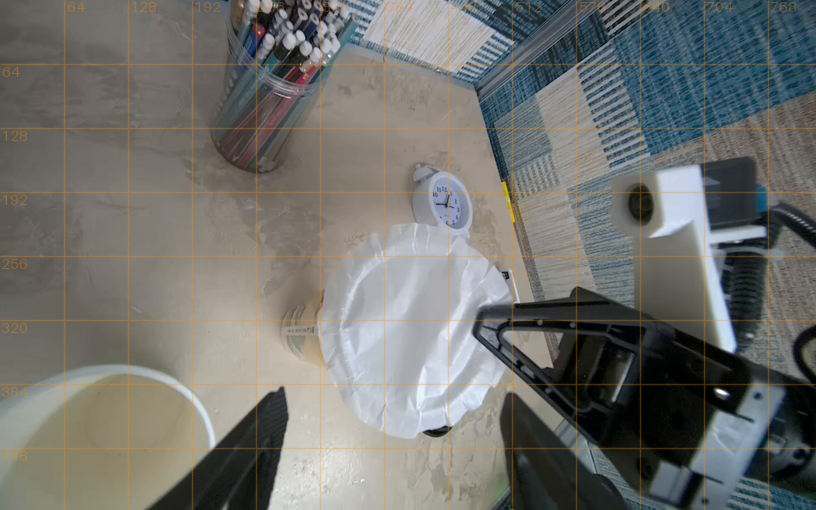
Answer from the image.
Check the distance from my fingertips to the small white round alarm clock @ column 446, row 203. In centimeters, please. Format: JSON {"answer_cm": 42.3}
